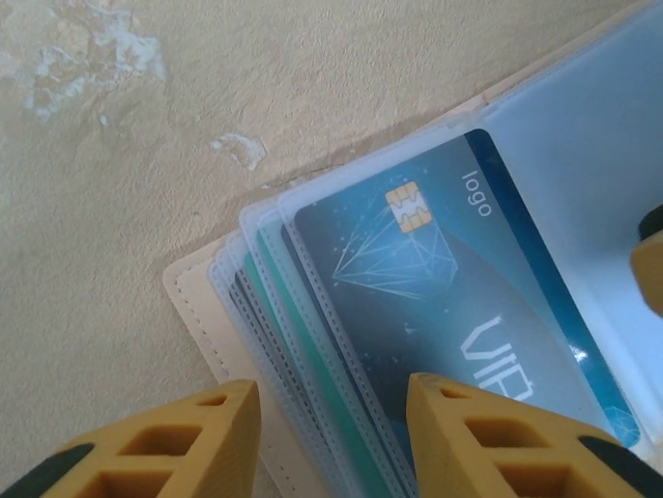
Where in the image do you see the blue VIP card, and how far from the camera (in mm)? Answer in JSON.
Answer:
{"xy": [435, 281], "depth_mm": 99}

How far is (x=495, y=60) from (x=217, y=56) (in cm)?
8.3

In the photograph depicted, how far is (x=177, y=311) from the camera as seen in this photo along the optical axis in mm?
110

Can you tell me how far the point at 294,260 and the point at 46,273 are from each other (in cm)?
7.0

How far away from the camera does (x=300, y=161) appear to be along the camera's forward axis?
115mm

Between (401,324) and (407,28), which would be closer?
(401,324)

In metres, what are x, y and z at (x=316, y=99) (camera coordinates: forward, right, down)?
(0.117, -0.003, -0.043)

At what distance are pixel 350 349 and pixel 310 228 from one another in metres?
0.031

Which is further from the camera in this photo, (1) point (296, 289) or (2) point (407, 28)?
(2) point (407, 28)

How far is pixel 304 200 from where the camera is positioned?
10.1 cm

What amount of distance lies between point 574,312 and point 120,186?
126 millimetres

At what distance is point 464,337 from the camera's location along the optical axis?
0.323ft

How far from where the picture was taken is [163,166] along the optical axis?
11.4 centimetres

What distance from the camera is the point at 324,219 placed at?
0.328 ft

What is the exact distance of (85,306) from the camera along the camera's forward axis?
0.359 ft

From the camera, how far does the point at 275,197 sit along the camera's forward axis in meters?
0.113

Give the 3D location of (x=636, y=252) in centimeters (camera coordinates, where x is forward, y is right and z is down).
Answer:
(8.3, 6.4, 0.1)
